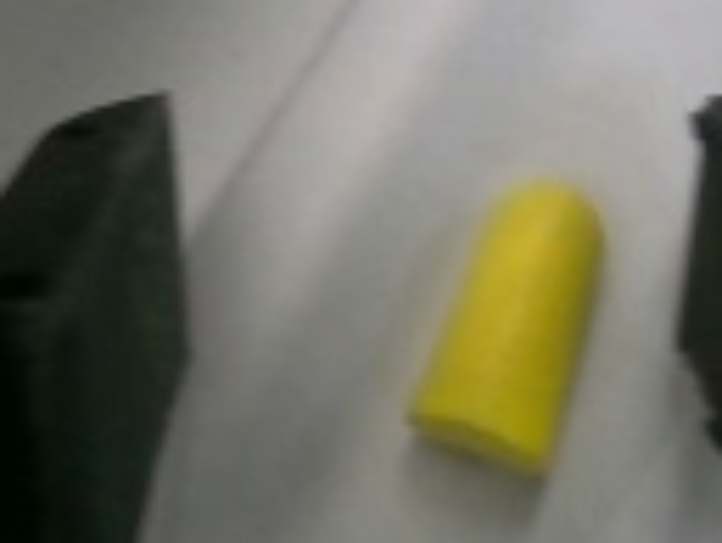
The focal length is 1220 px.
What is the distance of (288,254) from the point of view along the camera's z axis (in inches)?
4.37

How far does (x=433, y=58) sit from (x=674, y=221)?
27mm

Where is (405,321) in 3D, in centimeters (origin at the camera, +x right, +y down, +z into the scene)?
(0.4, 0.5, 10.9)

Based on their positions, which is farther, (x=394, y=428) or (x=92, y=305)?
(x=394, y=428)

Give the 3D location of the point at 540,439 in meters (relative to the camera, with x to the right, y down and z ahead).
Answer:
(0.015, 0.014, 0.099)

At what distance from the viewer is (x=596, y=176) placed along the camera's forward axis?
0.370 ft

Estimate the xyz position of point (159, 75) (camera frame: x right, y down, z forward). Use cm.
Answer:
(-1.9, -1.9, 11.5)

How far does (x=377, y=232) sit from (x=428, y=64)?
0.056 feet

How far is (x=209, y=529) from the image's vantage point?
0.344ft

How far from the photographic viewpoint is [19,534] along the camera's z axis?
77 mm

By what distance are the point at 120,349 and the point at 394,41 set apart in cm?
4.7

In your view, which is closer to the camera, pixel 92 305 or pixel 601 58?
pixel 92 305

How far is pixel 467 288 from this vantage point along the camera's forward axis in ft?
0.34

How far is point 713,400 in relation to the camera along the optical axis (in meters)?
0.10

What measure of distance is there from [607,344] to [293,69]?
39mm

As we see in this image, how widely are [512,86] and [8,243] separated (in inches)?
2.11

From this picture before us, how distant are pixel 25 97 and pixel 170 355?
32 millimetres

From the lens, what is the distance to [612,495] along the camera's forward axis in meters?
0.11

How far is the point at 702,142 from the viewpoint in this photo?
95 millimetres

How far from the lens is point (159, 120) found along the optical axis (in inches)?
3.89
